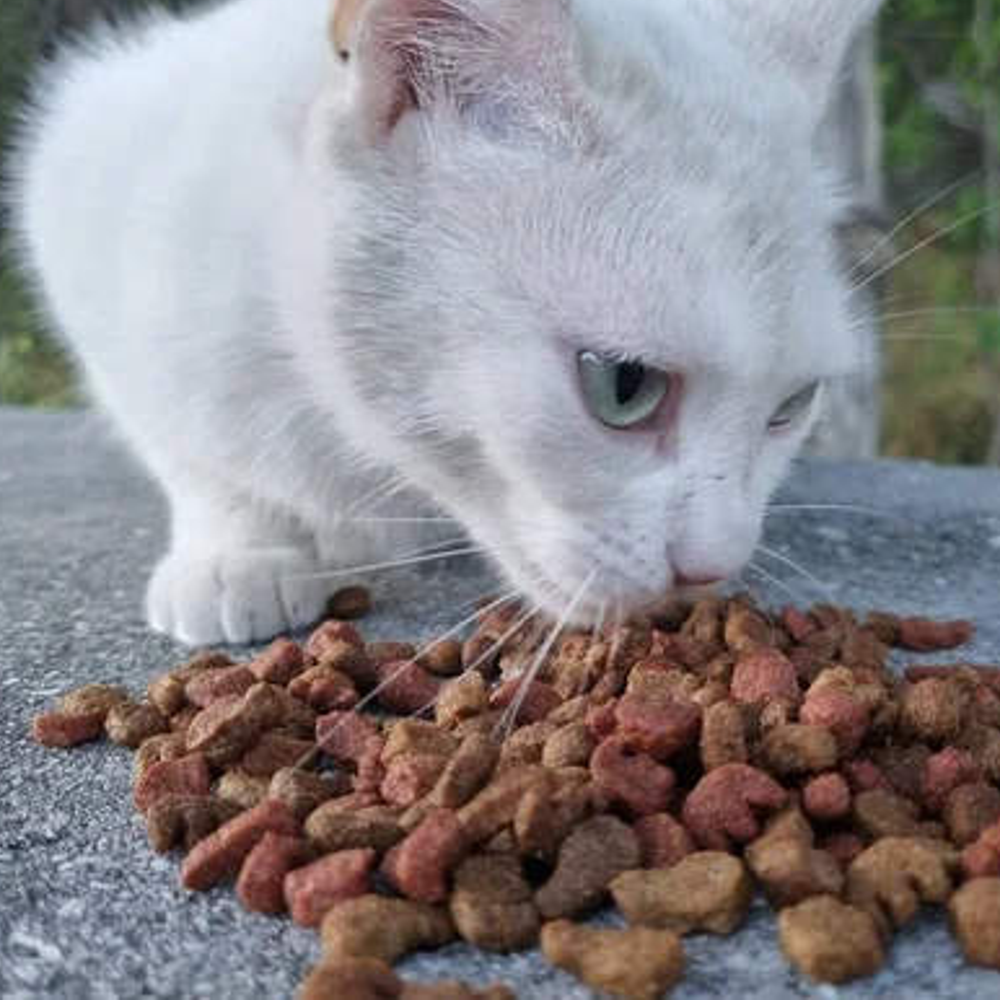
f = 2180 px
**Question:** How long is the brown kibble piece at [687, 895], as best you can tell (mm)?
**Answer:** 15 millimetres.

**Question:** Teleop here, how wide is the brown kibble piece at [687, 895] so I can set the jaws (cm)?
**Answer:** Best guess: 0.8 centimetres.

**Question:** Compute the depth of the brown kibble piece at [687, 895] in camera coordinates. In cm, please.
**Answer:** About 23.8 centimetres.

